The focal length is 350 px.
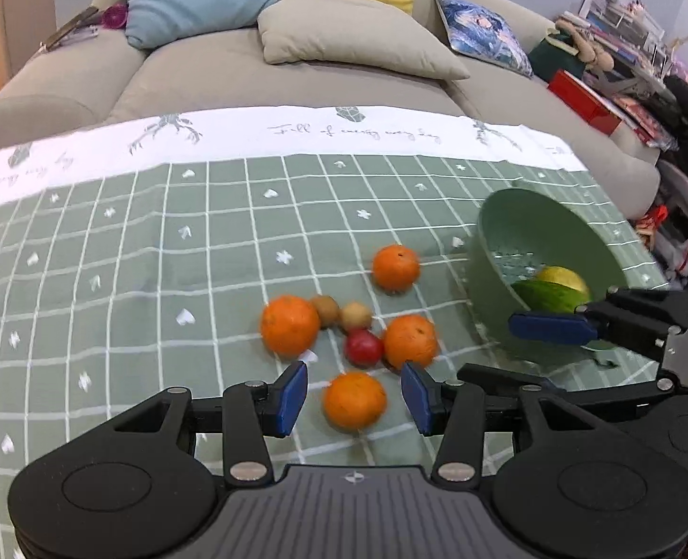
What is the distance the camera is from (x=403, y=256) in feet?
1.030

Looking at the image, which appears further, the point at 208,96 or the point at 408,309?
the point at 208,96

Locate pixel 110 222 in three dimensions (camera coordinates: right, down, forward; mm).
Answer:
(-254, -62, 321)

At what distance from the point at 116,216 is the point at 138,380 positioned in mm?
198

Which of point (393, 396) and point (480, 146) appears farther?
point (480, 146)

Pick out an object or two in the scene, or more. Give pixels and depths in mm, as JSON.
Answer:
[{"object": "small red fruit", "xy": [362, 346], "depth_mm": 271}, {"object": "green checked tablecloth", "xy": [115, 261], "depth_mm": 292}, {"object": "round orange", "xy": [354, 401], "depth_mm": 226}]

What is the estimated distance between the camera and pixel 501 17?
3.105 ft

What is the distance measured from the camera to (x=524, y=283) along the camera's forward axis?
0.285 meters

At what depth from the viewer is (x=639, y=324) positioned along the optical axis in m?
0.130

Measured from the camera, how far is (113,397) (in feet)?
0.717

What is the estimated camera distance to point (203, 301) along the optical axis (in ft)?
0.947

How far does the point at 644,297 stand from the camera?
146 mm

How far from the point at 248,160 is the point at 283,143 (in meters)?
0.062

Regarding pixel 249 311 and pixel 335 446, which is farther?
pixel 249 311

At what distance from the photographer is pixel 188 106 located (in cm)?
49.5

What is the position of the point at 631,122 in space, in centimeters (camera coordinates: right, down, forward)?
(108.6, -60.6, 90.8)

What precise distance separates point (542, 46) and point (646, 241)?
0.879 m

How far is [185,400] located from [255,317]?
0.204 meters
